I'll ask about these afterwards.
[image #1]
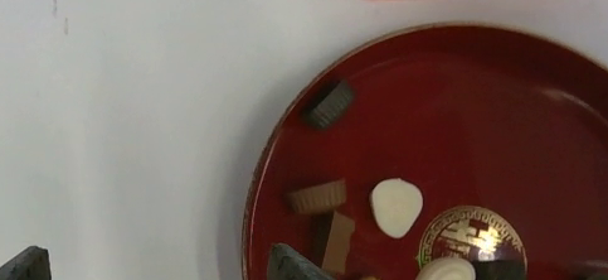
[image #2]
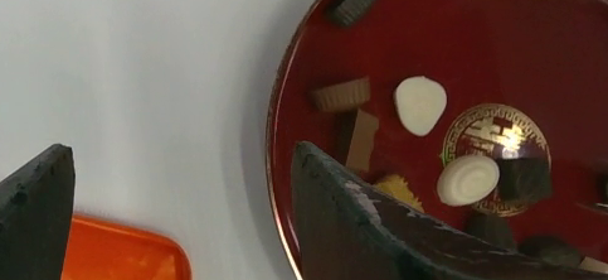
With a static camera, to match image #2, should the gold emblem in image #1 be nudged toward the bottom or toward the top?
toward the top
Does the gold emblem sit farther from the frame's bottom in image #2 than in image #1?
yes
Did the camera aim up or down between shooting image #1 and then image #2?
down
